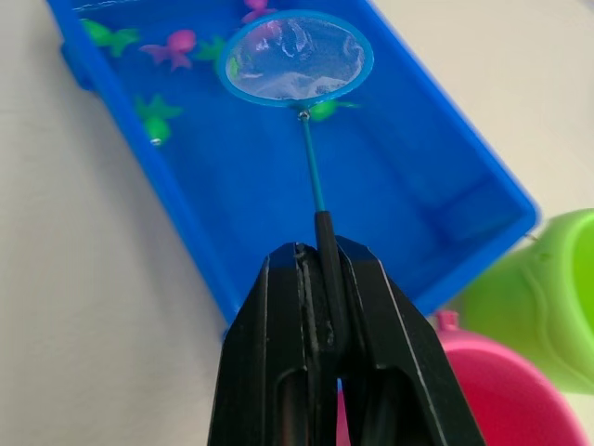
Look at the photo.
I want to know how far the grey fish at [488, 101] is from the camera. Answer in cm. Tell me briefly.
I can't tell, because I don't see any grey fish.
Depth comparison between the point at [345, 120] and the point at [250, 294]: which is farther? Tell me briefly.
The point at [345, 120] is deeper.
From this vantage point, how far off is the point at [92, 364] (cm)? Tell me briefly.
Approximately 20.2 cm.
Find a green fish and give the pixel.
[326, 111]
